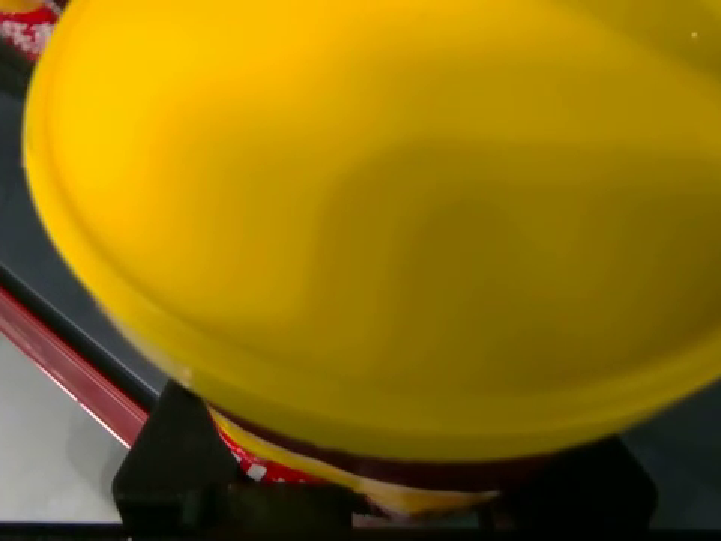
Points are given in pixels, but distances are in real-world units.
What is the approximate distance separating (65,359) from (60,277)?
51mm

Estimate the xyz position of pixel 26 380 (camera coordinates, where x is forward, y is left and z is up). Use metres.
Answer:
(1.114, 0.799, -0.265)

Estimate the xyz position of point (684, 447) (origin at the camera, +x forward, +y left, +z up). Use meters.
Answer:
(0.255, -0.156, -0.086)

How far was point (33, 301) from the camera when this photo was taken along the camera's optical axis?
0.912ft

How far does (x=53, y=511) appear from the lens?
39.82 inches

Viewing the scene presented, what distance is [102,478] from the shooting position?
103.3cm

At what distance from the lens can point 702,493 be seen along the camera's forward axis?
24.4 centimetres

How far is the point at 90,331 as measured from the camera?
0.266 metres

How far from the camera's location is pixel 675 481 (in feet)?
0.805

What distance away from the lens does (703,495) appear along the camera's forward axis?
9.57 inches

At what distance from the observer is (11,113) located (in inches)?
13.88

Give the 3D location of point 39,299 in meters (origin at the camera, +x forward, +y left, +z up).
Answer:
(0.275, 0.189, -0.017)

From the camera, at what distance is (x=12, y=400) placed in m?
1.101
